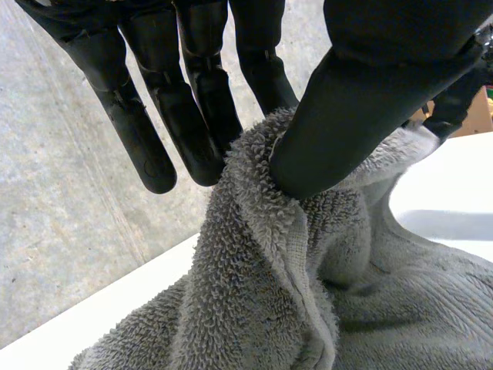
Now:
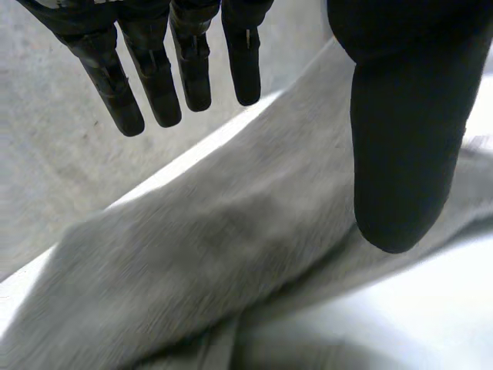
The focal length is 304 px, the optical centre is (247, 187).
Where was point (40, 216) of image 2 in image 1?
[102, 255]
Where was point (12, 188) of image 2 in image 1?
[84, 226]
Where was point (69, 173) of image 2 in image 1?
[134, 217]
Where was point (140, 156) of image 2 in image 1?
[200, 206]
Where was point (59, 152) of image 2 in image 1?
[129, 196]
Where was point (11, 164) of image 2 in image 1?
[88, 204]
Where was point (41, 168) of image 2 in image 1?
[111, 210]
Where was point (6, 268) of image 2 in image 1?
[64, 303]
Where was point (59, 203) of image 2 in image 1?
[121, 245]
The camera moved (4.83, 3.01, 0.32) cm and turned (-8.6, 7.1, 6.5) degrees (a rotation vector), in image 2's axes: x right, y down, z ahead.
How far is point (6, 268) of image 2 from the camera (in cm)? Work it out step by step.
In image 1: (64, 303)
Lens distortion: small
Corrected for the turn = (64, 303) rotated by (8.6, -7.1, -6.5) degrees = (33, 283)
Disparity in x = 33 - 6 = 27 px
Pixels from centre = 33 - 247 = -214 px
Depth = (focal length * move right - pixels from centre * move ahead) / disparity = (304 * 4.83 - (-214) * 0.32) / 27 = (1468.32 - (-68.48)) / 27 = 1536.8 / 27 = 56.9 cm
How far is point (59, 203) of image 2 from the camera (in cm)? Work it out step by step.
In image 1: (121, 245)
Lens distortion: small
Corrected for the turn = (121, 245) rotated by (8.6, -7.1, -6.5) degrees = (83, 217)
Disparity in x = 83 - 59 = 24 px
Pixels from centre = 83 - 247 = -164 px
Depth = (focal length * move right - pixels from centre * move ahead) / disparity = (304 * 4.83 - (-164) * 0.32) / 24 = (1468.32 - (-52.48)) / 24 = 1520.8 / 24 = 63.4 cm
